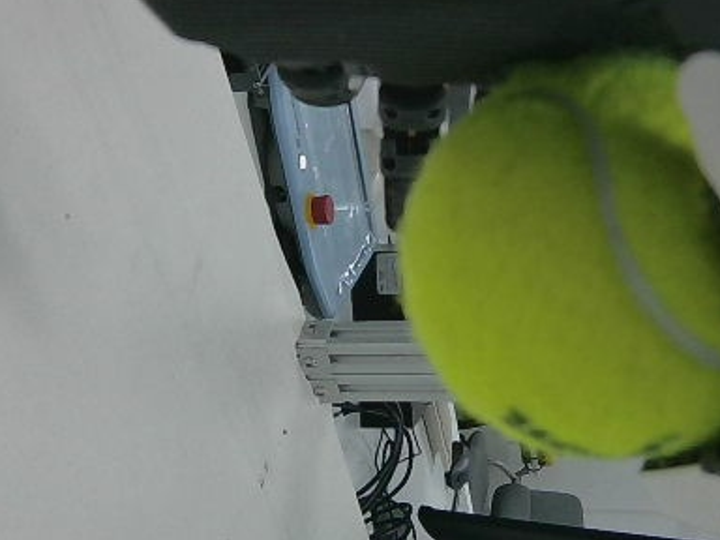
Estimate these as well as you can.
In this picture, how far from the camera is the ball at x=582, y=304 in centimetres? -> 11.2 centimetres
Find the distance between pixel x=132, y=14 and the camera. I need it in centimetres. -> 47.4 centimetres
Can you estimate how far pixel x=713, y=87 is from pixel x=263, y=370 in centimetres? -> 54.9 centimetres
